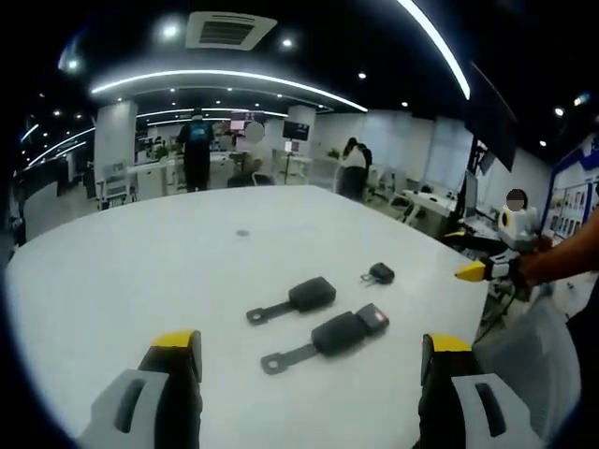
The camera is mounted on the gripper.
<question>What's the distance from my viewpoint to the point at (300, 95)?</question>
<answer>Roughly 448.5 cm from the viewpoint.</answer>
<question>Is the distance from the camera to the point at (199, 136) smaller than the distance from the camera to the point at (453, 123)?</question>
<answer>yes</answer>
<question>Check the photo: how much farther is the point at (211, 285) than the point at (183, 321)?</question>
<answer>Depth difference is 9.0 cm.</answer>
<question>How far does the camera sit from the point at (211, 376)?</question>
<answer>Approximately 18.2 cm.</answer>
<question>Determine the distance from the point at (276, 383) to the point at (211, 285).</question>
<answer>They're about 22.1 cm apart.</answer>
<question>What's the camera depth reading for the point at (276, 383)?</question>
<answer>It's roughly 19.5 cm from the lens.</answer>
<question>how far is it the point at (211, 376) to the point at (183, 321)</question>
<answer>Roughly 10.8 cm.</answer>
